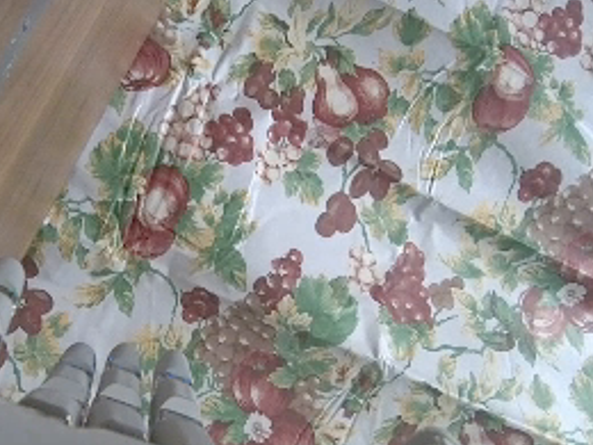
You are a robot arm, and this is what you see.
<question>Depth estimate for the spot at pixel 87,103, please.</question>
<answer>It's 46.0 centimetres away.</answer>
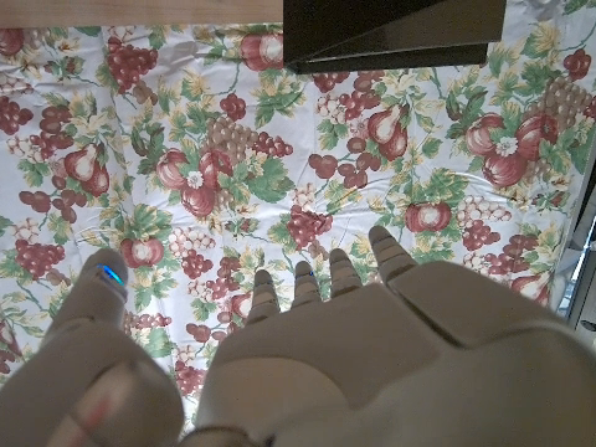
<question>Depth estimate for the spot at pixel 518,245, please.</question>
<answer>It's 59.8 centimetres away.</answer>
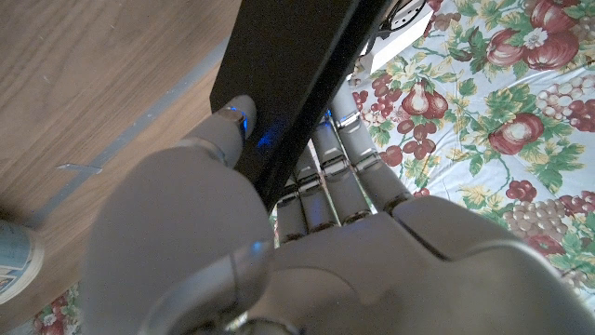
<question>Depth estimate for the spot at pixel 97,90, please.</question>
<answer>It's 23.5 centimetres away.</answer>
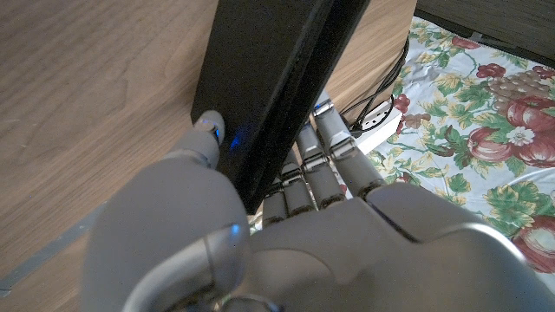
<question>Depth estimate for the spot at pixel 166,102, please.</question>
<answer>It's 19.1 centimetres away.</answer>
